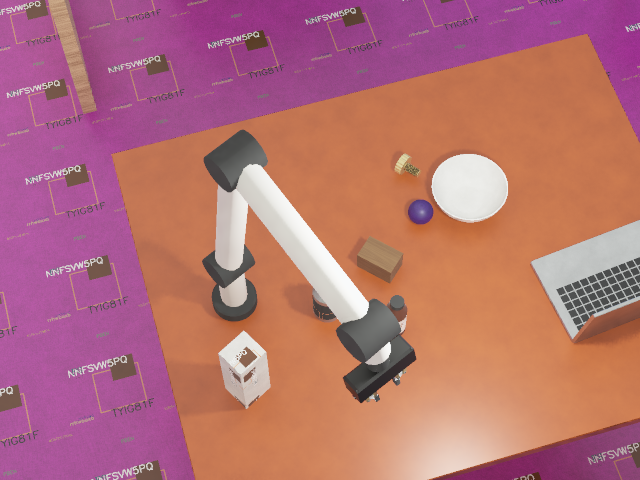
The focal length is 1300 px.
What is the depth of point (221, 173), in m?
2.170
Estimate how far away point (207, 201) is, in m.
2.959
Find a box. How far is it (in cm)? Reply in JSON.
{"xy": [245, 369], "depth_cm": 256.0}
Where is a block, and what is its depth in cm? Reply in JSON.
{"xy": [379, 259], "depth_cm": 282.6}
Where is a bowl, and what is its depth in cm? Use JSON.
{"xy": [469, 187], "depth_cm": 296.4}
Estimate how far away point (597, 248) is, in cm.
288.0
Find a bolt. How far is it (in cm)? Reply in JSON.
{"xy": [406, 166], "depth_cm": 295.9}
